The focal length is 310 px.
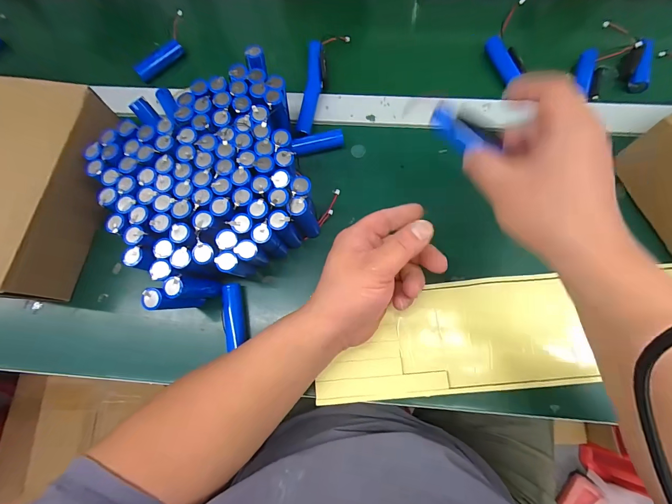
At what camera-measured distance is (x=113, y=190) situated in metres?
0.277

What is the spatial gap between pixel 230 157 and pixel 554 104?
0.826 ft

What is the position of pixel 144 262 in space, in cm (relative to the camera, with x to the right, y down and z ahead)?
(-16.1, 0.9, 26.1)

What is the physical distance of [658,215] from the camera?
1.004 feet

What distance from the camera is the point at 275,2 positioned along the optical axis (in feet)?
2.571

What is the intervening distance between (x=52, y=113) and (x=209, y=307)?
1.728 feet

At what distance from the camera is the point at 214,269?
26.2 centimetres

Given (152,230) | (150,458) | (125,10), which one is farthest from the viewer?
(125,10)

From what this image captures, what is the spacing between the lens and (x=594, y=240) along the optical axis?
0.183 m

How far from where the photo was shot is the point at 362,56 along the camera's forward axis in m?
0.883

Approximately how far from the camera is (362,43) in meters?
0.866

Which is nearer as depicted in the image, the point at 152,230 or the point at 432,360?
the point at 152,230

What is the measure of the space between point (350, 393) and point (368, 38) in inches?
36.39

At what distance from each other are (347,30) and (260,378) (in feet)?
3.035

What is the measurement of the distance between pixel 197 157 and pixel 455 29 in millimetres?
881

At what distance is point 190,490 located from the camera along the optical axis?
0.728 ft

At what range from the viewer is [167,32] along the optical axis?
0.734 meters

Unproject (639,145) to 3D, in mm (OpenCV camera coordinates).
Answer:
(292, -102, 299)

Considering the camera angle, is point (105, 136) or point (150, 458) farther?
point (105, 136)

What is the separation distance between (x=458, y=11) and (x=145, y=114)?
34.14 inches

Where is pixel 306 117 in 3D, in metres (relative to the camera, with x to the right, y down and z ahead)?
(-0.033, -0.154, 0.358)

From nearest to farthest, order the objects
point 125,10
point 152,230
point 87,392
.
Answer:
point 152,230, point 87,392, point 125,10

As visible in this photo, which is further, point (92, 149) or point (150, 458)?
point (92, 149)
